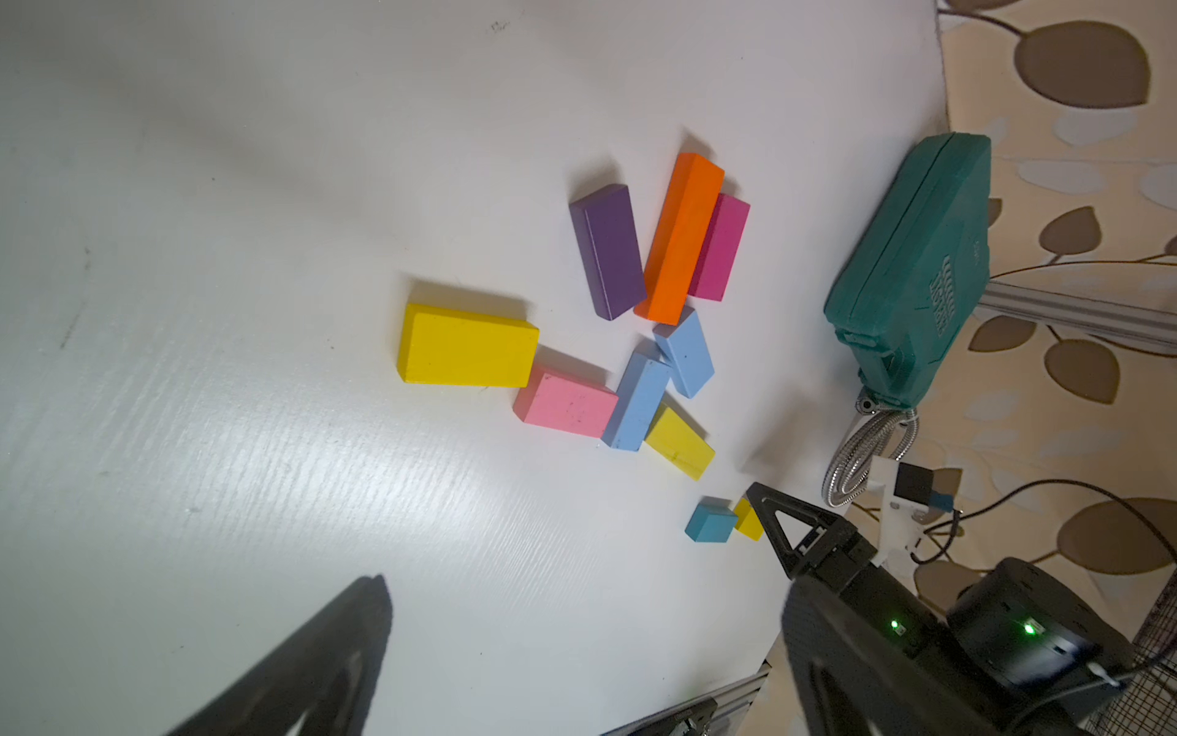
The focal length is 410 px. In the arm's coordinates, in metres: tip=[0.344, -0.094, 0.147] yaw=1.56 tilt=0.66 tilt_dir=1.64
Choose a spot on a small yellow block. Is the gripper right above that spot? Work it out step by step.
Small yellow block: at (460, 348)
Spot straight below the gripper: (415, 385)
Error right in the picture ≈ 0.018 m
Error up in the picture ≈ 0.017 m
Picture right, in the arm's axes = (cos(yaw), sin(yaw)) = (cos(1.56), sin(1.56)) = (0.011, 1.000)
Picture up, in the arm's axes = (-sin(yaw), cos(yaw)) = (-1.000, 0.011)
Move = error right × picture right + error up × picture up = 0.018 × (0.011, 1.000) + 0.017 × (-1.000, 0.011) = (-0.017, 0.018) m
Target = tip + move = (0.344, -0.094) + (-0.017, 0.018) = (0.327, -0.076) m
Distance to move = √((-0.017)² + 0.018²) = 0.025 m
Lined up (within 0.02 m)? 0.025 ≥ 0.02, so no
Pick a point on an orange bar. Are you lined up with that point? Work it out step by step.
Orange bar: at (696, 180)
Spot straight below the gripper: (415, 385)
Error right in the picture ≈ 0.160 m
Error up in the picture ≈ 0.079 m
Picture right, in the arm's axes = (cos(yaw), sin(yaw)) = (cos(1.56), sin(1.56)) = (0.011, 1.000)
Picture up, in the arm's axes = (-sin(yaw), cos(yaw)) = (-1.000, 0.011)
Move = error right × picture right + error up × picture up = 0.160 × (0.011, 1.000) + 0.079 × (-1.000, 0.011) = (-0.077, 0.161) m
Target = tip + move = (0.344, -0.094) + (-0.077, 0.161) = (0.267, 0.067) m
Distance to move = √((-0.077)² + 0.161²) = 0.178 m
Lined up (within 0.02 m)? 0.178 ≥ 0.02, so no
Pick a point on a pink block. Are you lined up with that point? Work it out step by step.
Pink block: at (717, 256)
Spot straight below the gripper: (415, 385)
Error right in the picture ≈ 0.186 m
Error up in the picture ≈ 0.037 m
Picture right, in the arm's axes = (cos(yaw), sin(yaw)) = (cos(1.56), sin(1.56)) = (0.011, 1.000)
Picture up, in the arm's axes = (-sin(yaw), cos(yaw)) = (-1.000, 0.011)
Move = error right × picture right + error up × picture up = 0.186 × (0.011, 1.000) + 0.037 × (-1.000, 0.011) = (-0.035, 0.186) m
Target = tip + move = (0.344, -0.094) + (-0.035, 0.186) = (0.309, 0.092) m
Distance to move = √((-0.035)² + 0.186²) = 0.189 m
Lined up (within 0.02 m)? 0.189 ≥ 0.02, so no
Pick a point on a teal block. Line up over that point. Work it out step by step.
Teal block: at (713, 519)
Spot straight below the gripper: (415, 385)
Error right in the picture ≈ 0.229 m
Error up in the picture ≈ -0.194 m
Picture right, in the arm's axes = (cos(yaw), sin(yaw)) = (cos(1.56), sin(1.56)) = (0.011, 1.000)
Picture up, in the arm's axes = (-sin(yaw), cos(yaw)) = (-1.000, 0.011)
Move = error right × picture right + error up × picture up = 0.229 × (0.011, 1.000) + (-0.194) × (-1.000, 0.011) = (0.197, 0.227) m
Target = tip + move = (0.344, -0.094) + (0.197, 0.227) = (0.541, 0.133) m
Distance to move = √(0.197² + 0.227²) = 0.301 m
Lined up to begin with (within 0.02 m)? 0.301 ≥ 0.02, so no
